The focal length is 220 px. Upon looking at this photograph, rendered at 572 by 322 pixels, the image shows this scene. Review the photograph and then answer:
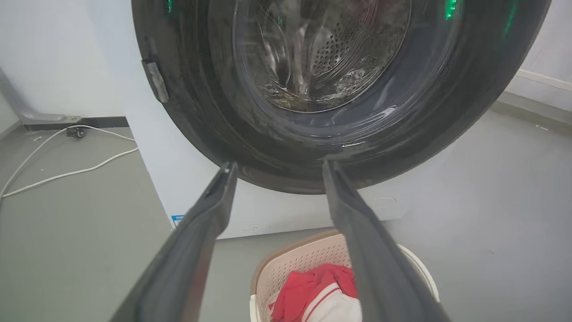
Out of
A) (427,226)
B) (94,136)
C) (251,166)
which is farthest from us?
(94,136)

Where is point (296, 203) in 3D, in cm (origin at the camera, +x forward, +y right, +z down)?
(51.4, 2.7, 11.6)

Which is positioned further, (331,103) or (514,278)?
(514,278)

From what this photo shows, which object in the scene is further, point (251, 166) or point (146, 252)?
point (146, 252)

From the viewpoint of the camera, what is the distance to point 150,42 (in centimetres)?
23.5

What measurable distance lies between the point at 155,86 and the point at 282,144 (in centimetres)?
20.0

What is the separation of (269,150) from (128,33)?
0.239m

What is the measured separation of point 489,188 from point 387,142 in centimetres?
75.2

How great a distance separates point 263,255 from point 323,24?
20.72 inches

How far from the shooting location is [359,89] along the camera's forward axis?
402mm

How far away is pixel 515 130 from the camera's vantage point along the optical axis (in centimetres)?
118.4

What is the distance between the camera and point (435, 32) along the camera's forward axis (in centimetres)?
31.2

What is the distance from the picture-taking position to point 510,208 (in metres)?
0.747

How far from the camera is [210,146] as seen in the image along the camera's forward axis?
331mm

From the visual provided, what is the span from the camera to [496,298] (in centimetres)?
51.5

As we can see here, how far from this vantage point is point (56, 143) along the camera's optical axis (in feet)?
2.843

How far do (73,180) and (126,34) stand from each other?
76.1cm

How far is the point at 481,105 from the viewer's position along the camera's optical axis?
345 mm

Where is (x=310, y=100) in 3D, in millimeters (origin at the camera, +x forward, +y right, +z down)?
(398, 46, -96)

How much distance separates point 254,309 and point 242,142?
266mm

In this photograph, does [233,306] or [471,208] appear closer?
[233,306]

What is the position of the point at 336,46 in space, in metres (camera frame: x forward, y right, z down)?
(0.351, 0.082, -0.173)

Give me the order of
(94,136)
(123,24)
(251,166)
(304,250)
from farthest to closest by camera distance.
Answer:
(94,136)
(304,250)
(251,166)
(123,24)
